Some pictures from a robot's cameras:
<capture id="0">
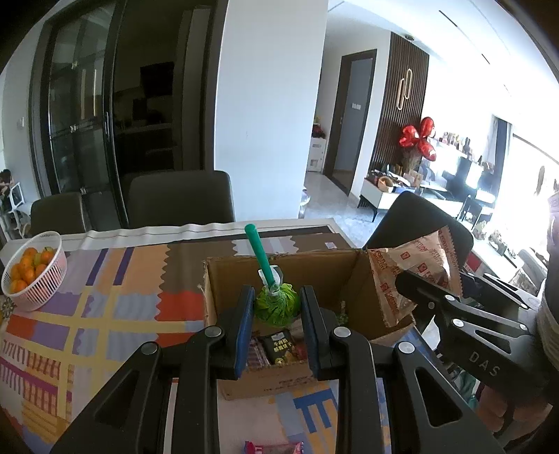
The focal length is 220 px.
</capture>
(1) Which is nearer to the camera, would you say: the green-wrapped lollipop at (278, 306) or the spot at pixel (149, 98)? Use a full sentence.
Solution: Of the green-wrapped lollipop at (278, 306) and the spot at pixel (149, 98), the one in front from the camera's view is the green-wrapped lollipop at (278, 306).
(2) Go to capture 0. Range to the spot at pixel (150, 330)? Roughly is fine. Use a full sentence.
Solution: Judging by eye, the spot at pixel (150, 330) is 0.31 m from the camera.
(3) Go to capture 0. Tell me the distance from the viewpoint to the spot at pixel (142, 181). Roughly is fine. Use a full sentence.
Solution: The estimated depth of the spot at pixel (142, 181) from the camera is 0.60 m.
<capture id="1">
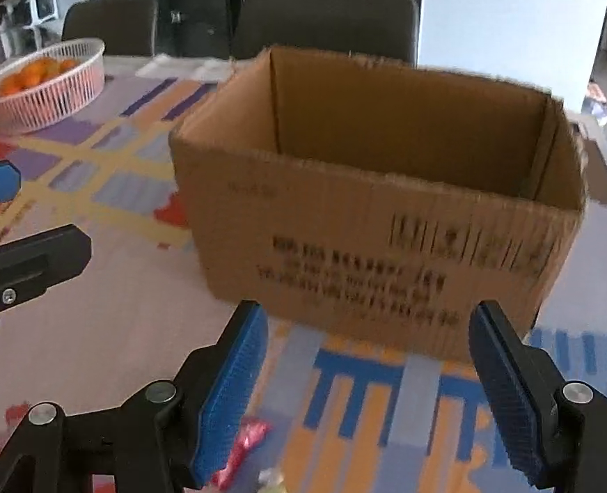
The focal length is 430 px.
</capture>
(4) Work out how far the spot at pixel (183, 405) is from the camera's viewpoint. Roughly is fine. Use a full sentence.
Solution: The camera is separated from the spot at pixel (183, 405) by 0.08 m.
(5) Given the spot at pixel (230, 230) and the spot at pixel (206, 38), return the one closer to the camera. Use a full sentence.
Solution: Of the spot at pixel (230, 230) and the spot at pixel (206, 38), the camera is closer to the spot at pixel (230, 230).
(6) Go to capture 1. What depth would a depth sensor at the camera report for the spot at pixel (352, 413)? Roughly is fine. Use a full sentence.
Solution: From the lens, the spot at pixel (352, 413) is about 0.27 m away.
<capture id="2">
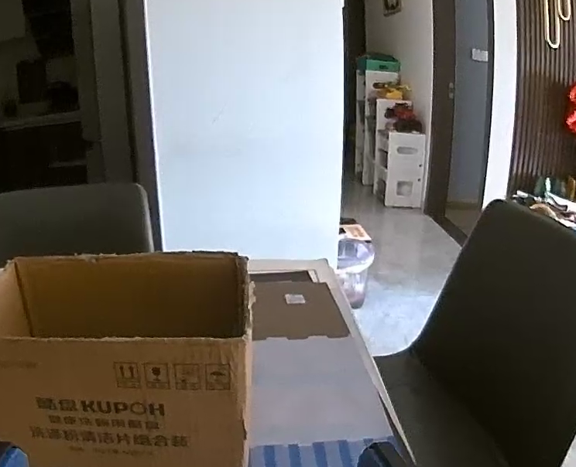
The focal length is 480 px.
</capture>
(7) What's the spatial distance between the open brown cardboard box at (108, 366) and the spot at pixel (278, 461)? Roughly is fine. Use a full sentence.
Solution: As the crow flies, the open brown cardboard box at (108, 366) to the spot at pixel (278, 461) is 0.18 m.
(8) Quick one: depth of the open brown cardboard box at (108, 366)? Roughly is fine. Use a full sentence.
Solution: Measured from the camera, the open brown cardboard box at (108, 366) is 0.30 m away.
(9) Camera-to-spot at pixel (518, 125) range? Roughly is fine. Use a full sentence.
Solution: From the lens, the spot at pixel (518, 125) is about 2.31 m away.
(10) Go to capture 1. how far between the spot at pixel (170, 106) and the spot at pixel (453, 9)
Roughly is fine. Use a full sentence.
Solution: A straight line from the spot at pixel (170, 106) to the spot at pixel (453, 9) would be 1.00 m long.
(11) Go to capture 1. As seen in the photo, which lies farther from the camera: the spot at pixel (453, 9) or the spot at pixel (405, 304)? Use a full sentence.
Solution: In terms of distance to the camera, between the spot at pixel (453, 9) and the spot at pixel (405, 304) the larger belongs to the spot at pixel (453, 9).
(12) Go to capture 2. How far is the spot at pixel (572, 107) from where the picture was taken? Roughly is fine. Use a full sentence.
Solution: The camera sees the spot at pixel (572, 107) at a depth of 2.20 m.
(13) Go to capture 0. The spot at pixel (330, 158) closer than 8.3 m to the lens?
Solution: Yes
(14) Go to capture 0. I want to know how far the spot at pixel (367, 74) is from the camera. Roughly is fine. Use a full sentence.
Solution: The spot at pixel (367, 74) appears at a camera distance of 2.17 m.
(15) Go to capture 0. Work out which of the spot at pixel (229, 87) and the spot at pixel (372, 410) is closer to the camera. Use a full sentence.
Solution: Of the spot at pixel (229, 87) and the spot at pixel (372, 410), the shallower in depth is the spot at pixel (372, 410).
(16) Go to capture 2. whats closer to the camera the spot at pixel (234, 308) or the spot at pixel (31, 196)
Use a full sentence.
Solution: Of the two, the spot at pixel (234, 308) and the spot at pixel (31, 196), the one nearest the camera is the spot at pixel (234, 308).
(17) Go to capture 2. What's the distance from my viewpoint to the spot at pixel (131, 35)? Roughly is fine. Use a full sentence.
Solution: The spot at pixel (131, 35) has a depth from the camera of 1.33 m.
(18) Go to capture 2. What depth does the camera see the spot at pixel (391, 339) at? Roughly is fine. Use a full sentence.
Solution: Measured from the camera, the spot at pixel (391, 339) is 1.95 m away.
